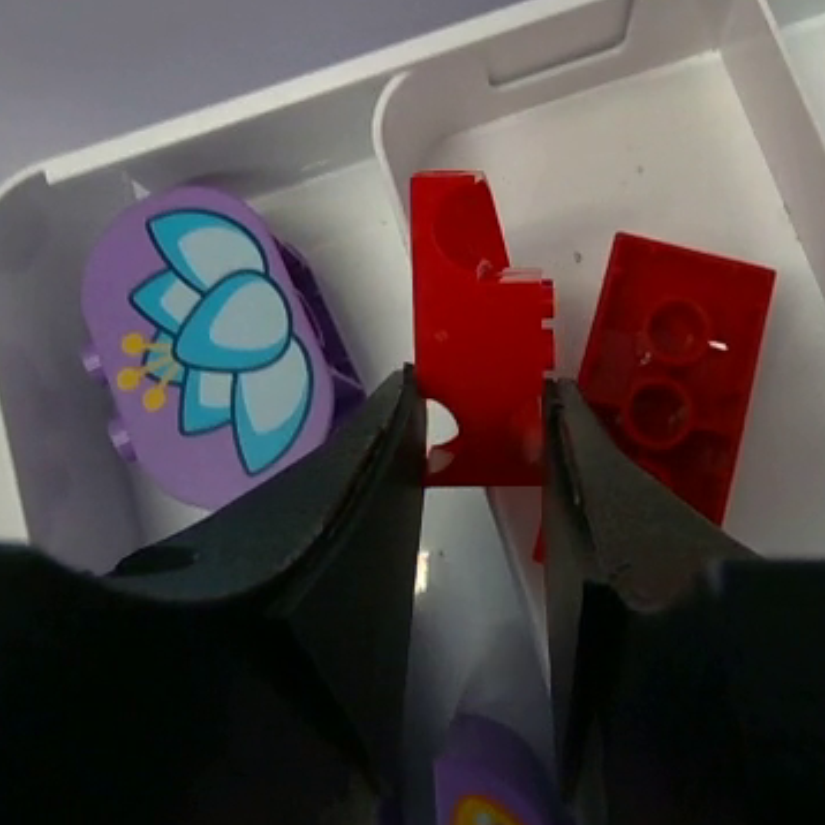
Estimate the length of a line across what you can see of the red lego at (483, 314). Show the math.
Real size ≈ 4.7 cm
Edges: (479, 174), (490, 485)
Size in pixels = √((490 − 479)² + (485 − 174)²) = 311 px
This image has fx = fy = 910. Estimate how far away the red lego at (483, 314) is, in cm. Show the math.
Depth = focal length × real size ÷ size in pixels = 910 × 4.7 ÷ 311 = 13.8 cm
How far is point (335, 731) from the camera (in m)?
0.08
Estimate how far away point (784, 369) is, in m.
0.19
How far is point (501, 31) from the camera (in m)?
0.17
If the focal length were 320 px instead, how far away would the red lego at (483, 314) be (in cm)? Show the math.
Depth = focal length × real size ÷ size in pixels = 320 × 4.7 ÷ 311 = 4.8 cm
